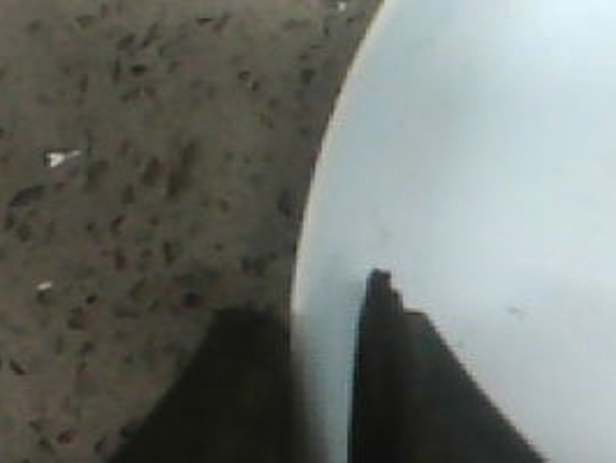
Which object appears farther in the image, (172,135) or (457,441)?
(172,135)

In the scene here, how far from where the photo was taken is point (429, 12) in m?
0.15

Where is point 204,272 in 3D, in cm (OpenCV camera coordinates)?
(-1.3, 0.5, 14.2)

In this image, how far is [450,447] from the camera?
0.303ft

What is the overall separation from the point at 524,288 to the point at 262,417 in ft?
0.20

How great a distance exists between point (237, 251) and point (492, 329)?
35 millimetres

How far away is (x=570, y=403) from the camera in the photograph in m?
0.15

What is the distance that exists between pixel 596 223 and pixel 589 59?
2.3cm

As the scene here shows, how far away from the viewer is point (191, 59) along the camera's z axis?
148 mm

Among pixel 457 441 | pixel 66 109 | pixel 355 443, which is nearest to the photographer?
pixel 457 441

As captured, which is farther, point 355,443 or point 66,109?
point 66,109

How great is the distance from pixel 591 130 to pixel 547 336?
0.03 m

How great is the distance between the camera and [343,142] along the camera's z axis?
14.1 centimetres

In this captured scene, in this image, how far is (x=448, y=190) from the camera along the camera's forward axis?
0.493 feet

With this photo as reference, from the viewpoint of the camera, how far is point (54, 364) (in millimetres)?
138

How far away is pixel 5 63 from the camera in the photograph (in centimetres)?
14.5

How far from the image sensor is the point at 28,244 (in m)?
0.14

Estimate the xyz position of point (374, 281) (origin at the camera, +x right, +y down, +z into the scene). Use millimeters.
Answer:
(8, 6, 140)

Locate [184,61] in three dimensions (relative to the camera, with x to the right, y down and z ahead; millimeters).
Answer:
(-16, -22, 147)

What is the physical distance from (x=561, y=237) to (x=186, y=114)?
53 mm

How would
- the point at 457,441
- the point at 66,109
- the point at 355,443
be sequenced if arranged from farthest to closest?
the point at 66,109, the point at 355,443, the point at 457,441

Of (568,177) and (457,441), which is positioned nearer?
(457,441)

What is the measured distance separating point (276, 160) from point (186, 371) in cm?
4.5
